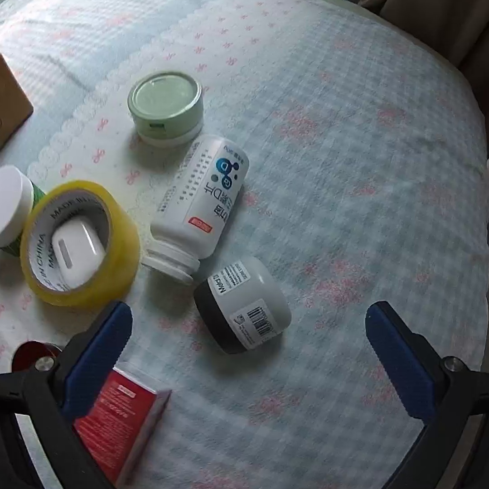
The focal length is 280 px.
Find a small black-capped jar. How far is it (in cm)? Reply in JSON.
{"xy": [243, 304], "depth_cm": 15.3}
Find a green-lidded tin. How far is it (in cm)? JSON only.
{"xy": [165, 103], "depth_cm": 21.6}
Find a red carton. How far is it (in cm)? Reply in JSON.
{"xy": [114, 418], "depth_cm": 12.5}
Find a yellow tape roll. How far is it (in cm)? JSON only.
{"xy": [80, 243], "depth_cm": 18.9}
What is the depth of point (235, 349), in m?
0.158
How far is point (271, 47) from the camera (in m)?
0.308
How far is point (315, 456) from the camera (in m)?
0.153
